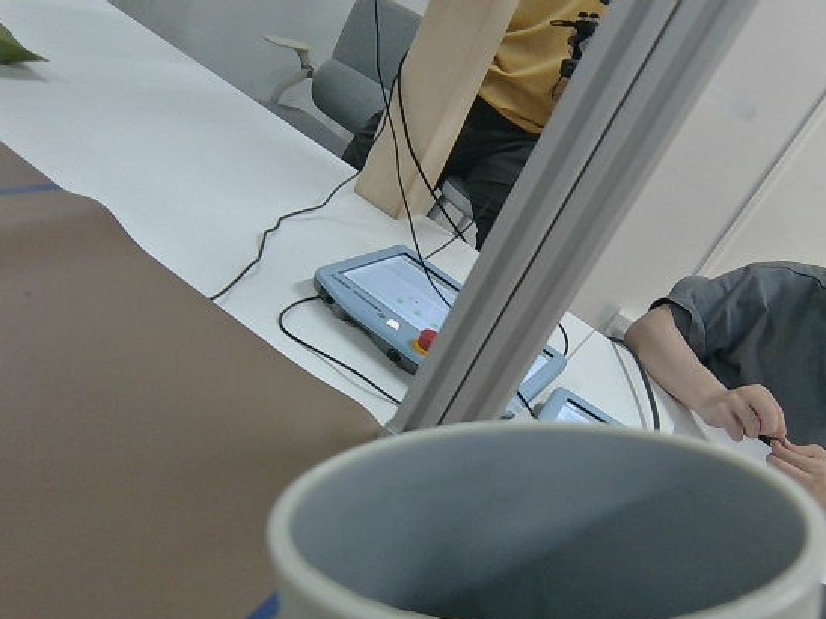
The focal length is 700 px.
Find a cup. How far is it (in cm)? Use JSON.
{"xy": [480, 571], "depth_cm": 14.8}
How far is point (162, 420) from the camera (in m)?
0.445
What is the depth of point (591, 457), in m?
0.142
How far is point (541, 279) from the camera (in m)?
0.412
